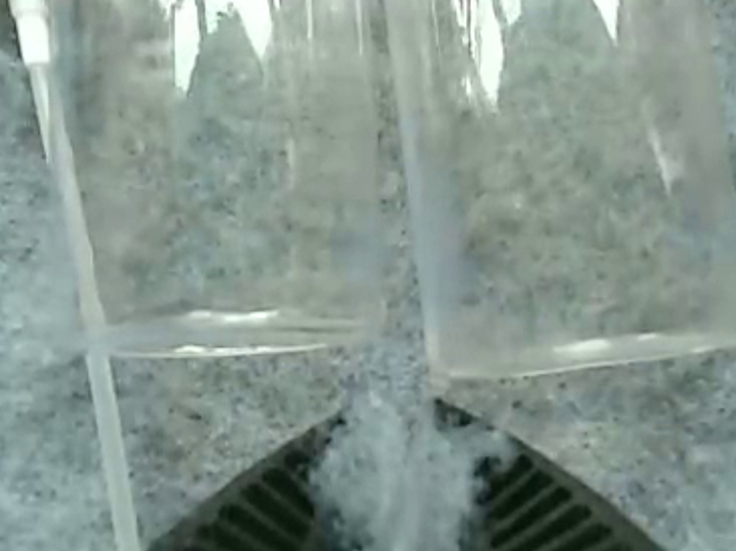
### Please compute the straight-line distance between the spot at pixel x=19, y=25 and the spot at pixel x=356, y=433. (in mm) No need to be exact.
84

### What's the straight distance from the spot at pixel x=549, y=373 over to the spot at pixel x=93, y=360 (mm)? No need to be exact.
69

### How far into the scene is the spot at pixel x=93, y=360, counting from the camera (mm)? No need to be exact.
141

### Report the depth value at the spot at pixel x=55, y=453. (in mm) No need to be exact.
140

### Is the spot at pixel x=117, y=129 in excess of 70 millimetres from the lens?
Yes

### The spot at pixel x=55, y=453 to the spot at pixel x=467, y=77, how far (mm)? No need to be exact.
85

### the depth at the spot at pixel x=549, y=373 (mm)? No need to be exact.
135

